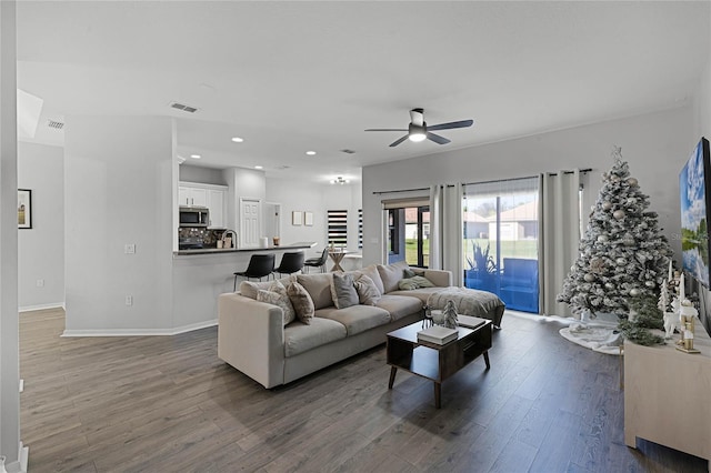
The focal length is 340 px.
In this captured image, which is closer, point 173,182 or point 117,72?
point 117,72

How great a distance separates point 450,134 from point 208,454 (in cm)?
493

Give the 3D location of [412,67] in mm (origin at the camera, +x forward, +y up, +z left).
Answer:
(3012, 1522, -514)

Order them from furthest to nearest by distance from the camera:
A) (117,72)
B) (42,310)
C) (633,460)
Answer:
1. (42,310)
2. (117,72)
3. (633,460)

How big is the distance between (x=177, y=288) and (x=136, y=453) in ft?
8.89

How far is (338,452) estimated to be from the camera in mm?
2035

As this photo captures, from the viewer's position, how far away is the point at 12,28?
1.87 metres

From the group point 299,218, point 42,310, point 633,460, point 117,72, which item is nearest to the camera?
point 633,460

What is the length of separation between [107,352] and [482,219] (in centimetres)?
561

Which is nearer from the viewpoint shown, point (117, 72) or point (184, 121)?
point (117, 72)

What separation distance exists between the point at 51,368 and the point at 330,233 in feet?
24.5

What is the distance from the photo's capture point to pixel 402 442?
2.13 meters

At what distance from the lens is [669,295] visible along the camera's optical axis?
9.48 ft

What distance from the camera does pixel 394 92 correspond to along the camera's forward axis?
3.57 metres

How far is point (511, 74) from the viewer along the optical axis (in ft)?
10.4

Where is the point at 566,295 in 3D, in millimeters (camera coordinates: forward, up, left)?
(4262, -755, -2676)

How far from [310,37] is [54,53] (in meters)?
2.16

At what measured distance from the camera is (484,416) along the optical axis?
241cm

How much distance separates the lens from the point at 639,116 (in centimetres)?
430

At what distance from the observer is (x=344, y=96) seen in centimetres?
368

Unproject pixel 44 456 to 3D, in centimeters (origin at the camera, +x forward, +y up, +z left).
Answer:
(202, -133, 187)

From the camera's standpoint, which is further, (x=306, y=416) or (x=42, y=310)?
(x=42, y=310)

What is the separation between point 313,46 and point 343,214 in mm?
7583
